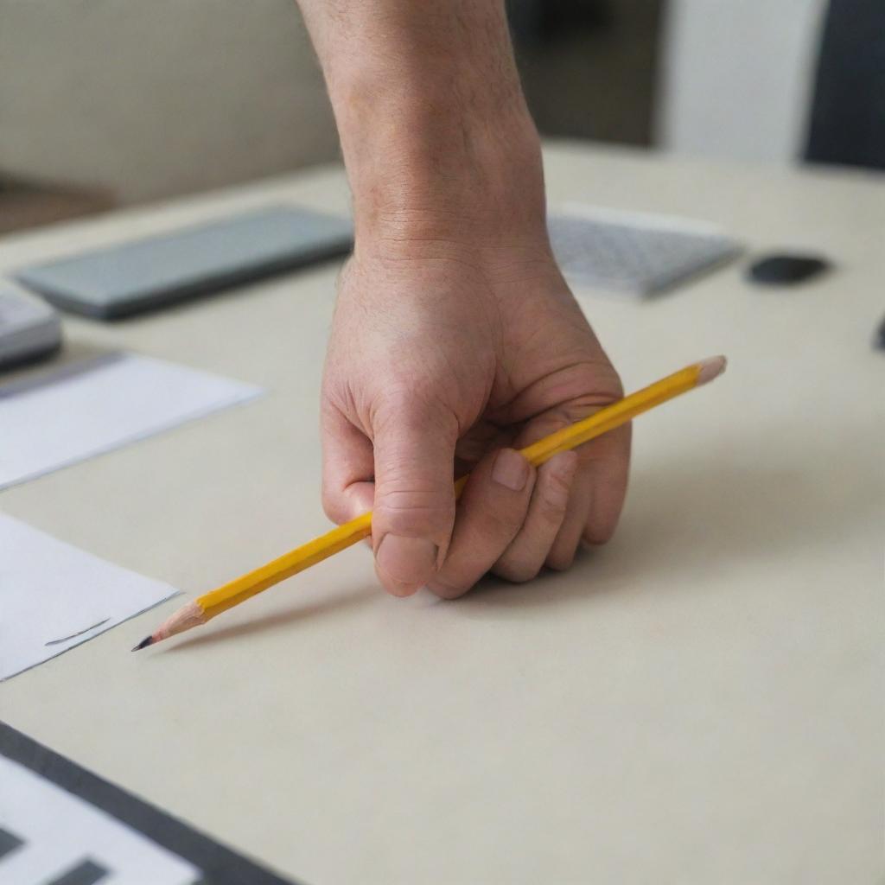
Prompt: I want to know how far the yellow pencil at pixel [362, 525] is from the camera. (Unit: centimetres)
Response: 43.2 centimetres

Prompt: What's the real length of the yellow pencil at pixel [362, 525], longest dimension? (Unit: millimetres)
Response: 175 millimetres

